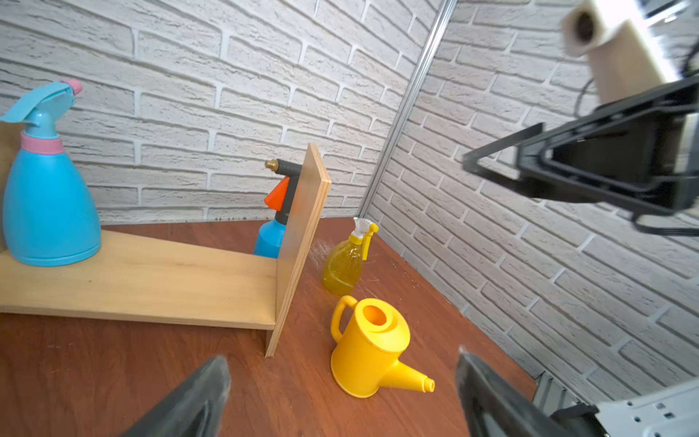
how much left or right till im lined up with the yellow watering can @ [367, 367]
A rough figure will do.
Answer:
right: 4 cm
What is the depth value of the blue pump sprayer @ [54, 234]? A rough figure will do.
Answer:
30 cm
how much further does the gripper need to advance to be level with the yellow watering can
A rough figure will do.
Answer:
18 cm
Lateral offset direction of the blue pump sprayer @ [54, 234] relative to the TCP: left or right?
Answer:
left
